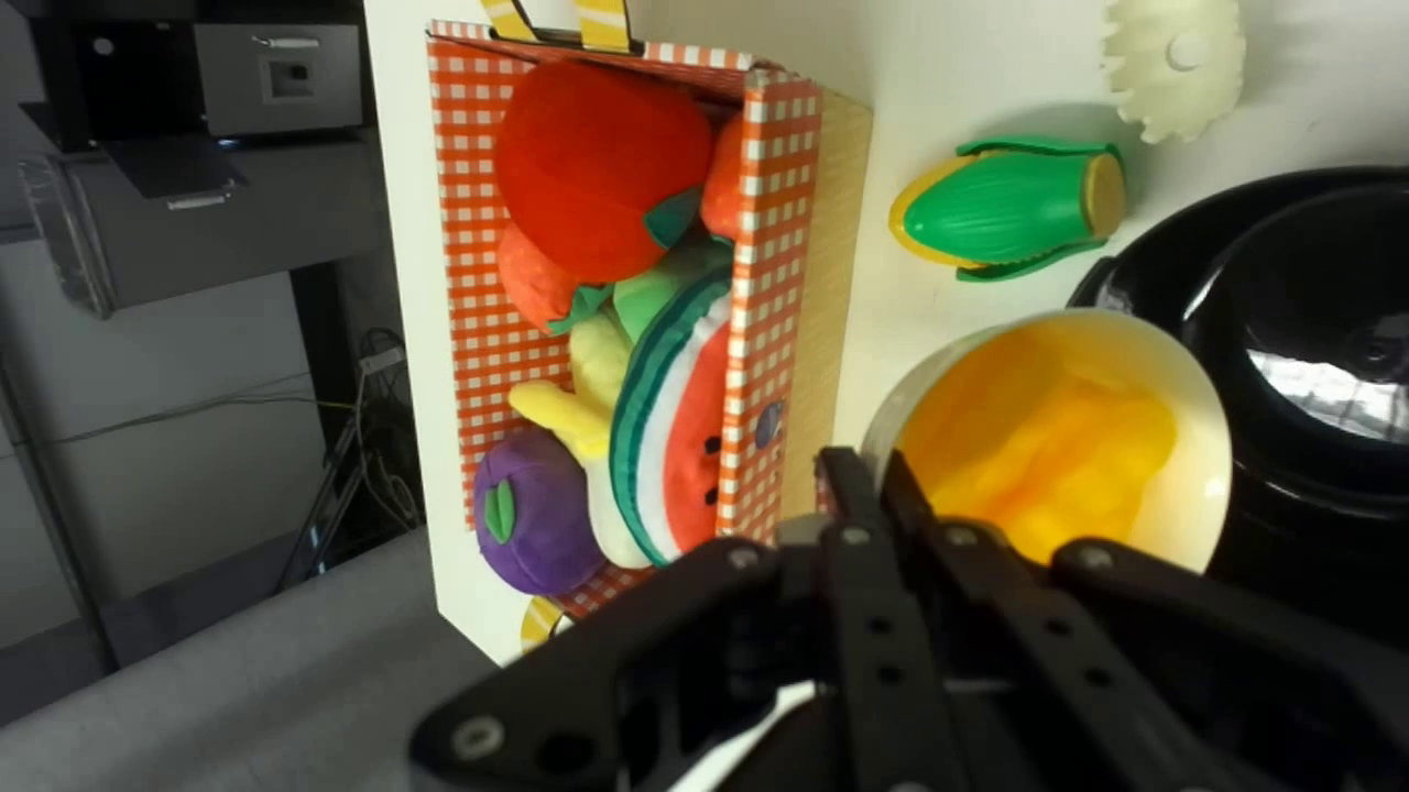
### which is deeper the white bowl near x=1199, y=483 or the toy corn near x=1002, y=208
toy corn

### Does the width of the toy corn near x=1002, y=208 exceed 8.8 cm? Answer yes or no.
No

### Give me a length estimate for the toy corn near x=1002, y=208. (in cm)
7.6

### Check which of the tabletop near x=968, y=77 and the dark pot near x=1299, y=263 is farther from the camera.
tabletop

